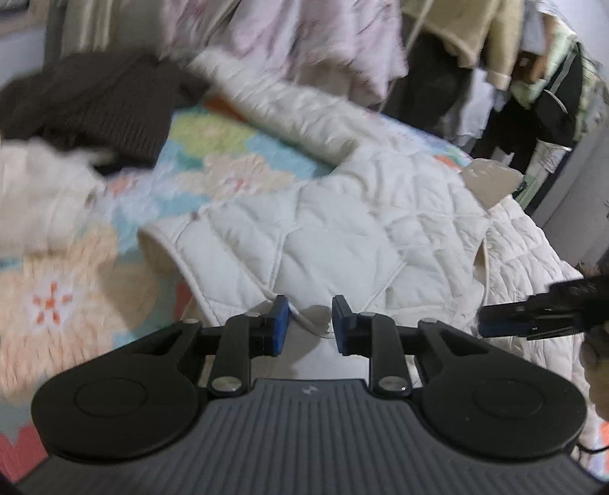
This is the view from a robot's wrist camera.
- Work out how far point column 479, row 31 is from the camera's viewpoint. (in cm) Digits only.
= 71.1
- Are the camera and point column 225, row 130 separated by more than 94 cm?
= no
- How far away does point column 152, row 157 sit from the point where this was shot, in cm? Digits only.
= 30.8
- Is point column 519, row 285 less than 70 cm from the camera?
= yes
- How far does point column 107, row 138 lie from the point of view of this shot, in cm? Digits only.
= 25.8
